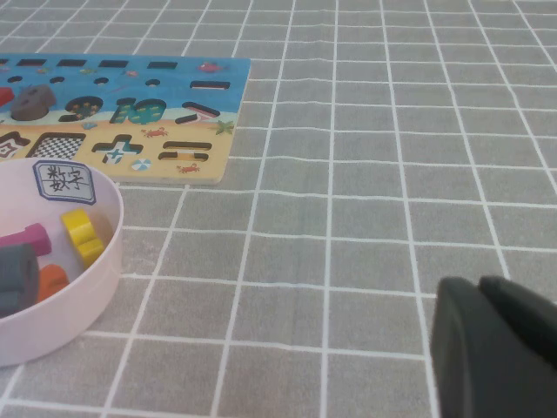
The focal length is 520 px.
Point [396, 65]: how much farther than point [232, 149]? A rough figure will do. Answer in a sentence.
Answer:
Taking point [232, 149] as the reference, point [396, 65] is farther away by 86 millimetres.
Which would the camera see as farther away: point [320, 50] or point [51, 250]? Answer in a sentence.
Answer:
Comparing point [51, 250] and point [320, 50], the more distant object is point [320, 50].
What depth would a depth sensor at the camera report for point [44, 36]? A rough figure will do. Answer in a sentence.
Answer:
The z-distance from the camera to point [44, 36] is 554 millimetres.
